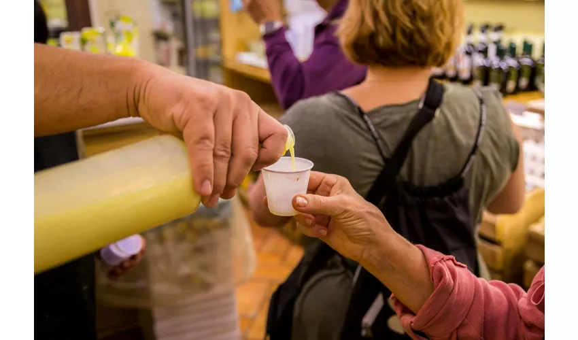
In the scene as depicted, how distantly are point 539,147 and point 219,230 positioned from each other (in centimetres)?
113

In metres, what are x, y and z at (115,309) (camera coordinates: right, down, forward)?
(-0.70, 0.56, 1.87)

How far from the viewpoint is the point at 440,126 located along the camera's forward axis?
936 millimetres

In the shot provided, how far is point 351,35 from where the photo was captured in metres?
1.03

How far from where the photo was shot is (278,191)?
0.58 m

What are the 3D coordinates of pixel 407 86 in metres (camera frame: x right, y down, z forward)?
(0.25, -0.17, 0.96)

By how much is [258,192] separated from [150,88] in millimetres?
415

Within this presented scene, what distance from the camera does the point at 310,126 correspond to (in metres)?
0.90

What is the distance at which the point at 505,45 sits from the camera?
7.07ft

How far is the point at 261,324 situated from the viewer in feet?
6.96

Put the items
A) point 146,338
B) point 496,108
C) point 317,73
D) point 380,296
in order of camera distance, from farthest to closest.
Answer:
point 146,338
point 317,73
point 496,108
point 380,296

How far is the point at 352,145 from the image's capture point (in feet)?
2.92

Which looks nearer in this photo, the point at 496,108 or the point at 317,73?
the point at 496,108

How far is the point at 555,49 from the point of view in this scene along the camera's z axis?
1.65ft

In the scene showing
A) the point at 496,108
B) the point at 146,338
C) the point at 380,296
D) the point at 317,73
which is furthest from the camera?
the point at 146,338

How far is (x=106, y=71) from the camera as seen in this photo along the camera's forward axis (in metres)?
0.52

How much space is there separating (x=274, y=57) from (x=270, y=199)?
1108 millimetres

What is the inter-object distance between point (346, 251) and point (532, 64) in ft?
5.55

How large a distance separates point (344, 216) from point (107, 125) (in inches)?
21.9

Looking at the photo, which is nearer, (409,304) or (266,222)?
(409,304)

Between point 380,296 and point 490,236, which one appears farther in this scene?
point 490,236

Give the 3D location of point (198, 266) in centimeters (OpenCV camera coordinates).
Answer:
(-33, 35, 169)

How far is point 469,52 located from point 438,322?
1.66m
